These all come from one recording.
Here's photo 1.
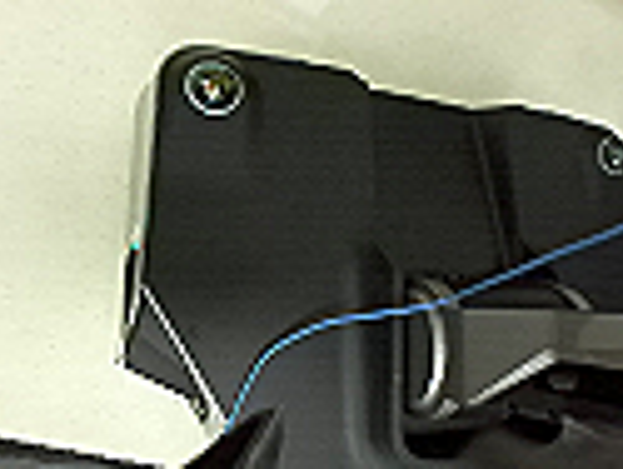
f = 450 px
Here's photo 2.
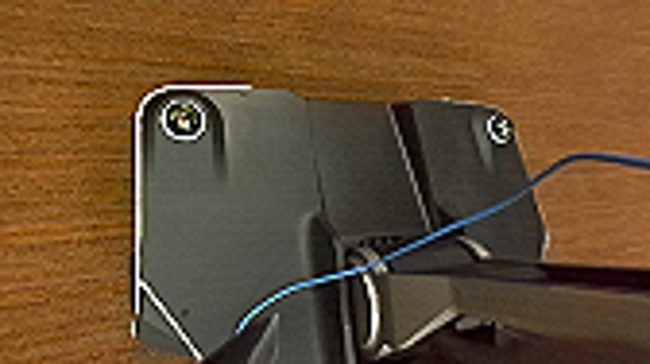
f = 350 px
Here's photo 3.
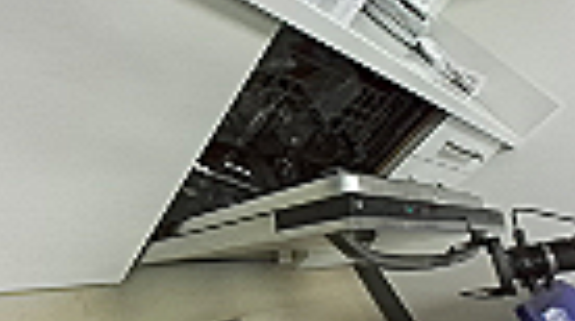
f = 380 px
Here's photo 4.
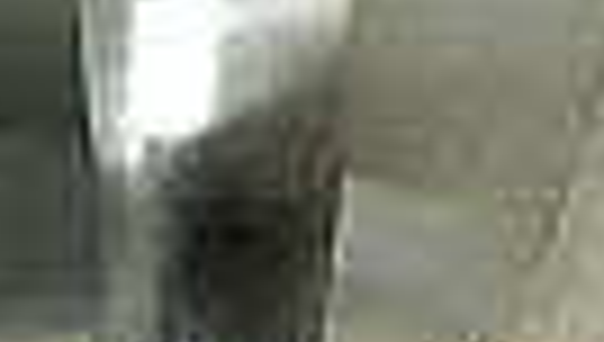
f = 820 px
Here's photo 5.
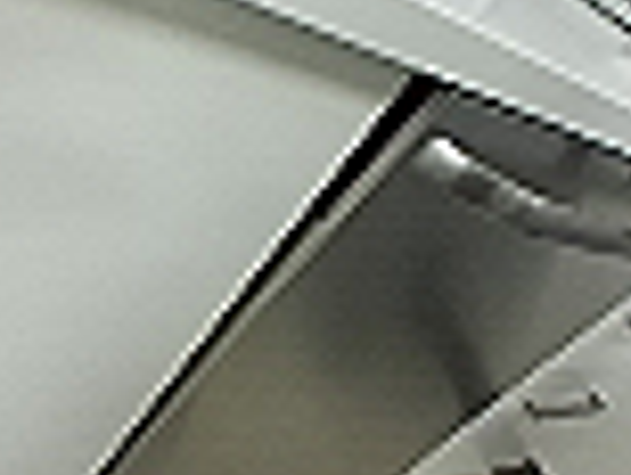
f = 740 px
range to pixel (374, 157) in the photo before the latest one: 28.5 cm
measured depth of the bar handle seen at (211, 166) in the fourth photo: 10.5 cm
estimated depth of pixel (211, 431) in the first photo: 44.2 cm
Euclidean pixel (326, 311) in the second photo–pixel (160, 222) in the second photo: 22.1 cm
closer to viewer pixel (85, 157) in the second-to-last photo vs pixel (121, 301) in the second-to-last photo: pixel (121, 301) in the second-to-last photo
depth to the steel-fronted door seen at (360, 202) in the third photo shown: 51.4 cm
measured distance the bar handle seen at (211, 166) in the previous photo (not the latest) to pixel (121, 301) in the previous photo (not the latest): 2.4 cm
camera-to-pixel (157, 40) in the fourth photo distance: 9.7 cm
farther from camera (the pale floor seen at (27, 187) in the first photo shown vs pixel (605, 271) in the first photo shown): the pale floor seen at (27, 187) in the first photo shown
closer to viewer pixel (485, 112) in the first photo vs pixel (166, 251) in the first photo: pixel (166, 251) in the first photo
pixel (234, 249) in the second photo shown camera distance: 42.2 cm
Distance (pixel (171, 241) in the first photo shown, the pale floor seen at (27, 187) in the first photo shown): 37.9 cm
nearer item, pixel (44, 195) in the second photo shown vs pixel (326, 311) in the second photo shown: pixel (326, 311) in the second photo shown
